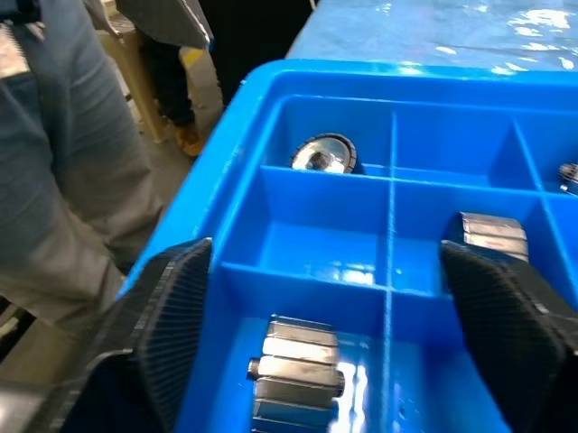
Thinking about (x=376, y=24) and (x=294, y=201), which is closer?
(x=294, y=201)

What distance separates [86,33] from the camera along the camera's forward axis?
44.9cm

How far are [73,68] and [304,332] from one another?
0.485m

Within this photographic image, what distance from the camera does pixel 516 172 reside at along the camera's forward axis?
0.464ft

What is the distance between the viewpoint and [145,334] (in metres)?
0.062

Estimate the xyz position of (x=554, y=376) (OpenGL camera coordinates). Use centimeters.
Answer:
(4.7, -2.7, -5.9)

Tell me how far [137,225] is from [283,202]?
62.8cm

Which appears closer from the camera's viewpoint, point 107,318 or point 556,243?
point 107,318

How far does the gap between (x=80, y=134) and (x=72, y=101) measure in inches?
2.17

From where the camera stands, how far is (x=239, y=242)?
0.421 ft

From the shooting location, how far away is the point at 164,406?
0.065 meters

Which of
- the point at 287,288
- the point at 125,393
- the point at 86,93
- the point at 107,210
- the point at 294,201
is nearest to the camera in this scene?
the point at 125,393

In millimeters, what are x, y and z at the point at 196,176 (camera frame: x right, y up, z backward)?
(-29, 15, -125)

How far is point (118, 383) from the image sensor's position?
0.197 feet

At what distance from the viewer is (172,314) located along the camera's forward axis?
0.071 meters

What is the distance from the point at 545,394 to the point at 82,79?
54.9cm

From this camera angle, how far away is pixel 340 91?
0.509ft

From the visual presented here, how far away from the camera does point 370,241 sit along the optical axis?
15.0 cm

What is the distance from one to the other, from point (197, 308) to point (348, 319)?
0.055 meters

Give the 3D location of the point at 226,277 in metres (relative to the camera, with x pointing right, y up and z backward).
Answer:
(-0.018, -0.019, -0.117)

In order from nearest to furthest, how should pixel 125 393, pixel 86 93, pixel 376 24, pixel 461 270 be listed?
1. pixel 125 393
2. pixel 461 270
3. pixel 376 24
4. pixel 86 93

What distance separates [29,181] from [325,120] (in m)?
0.458

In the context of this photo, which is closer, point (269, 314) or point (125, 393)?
point (125, 393)
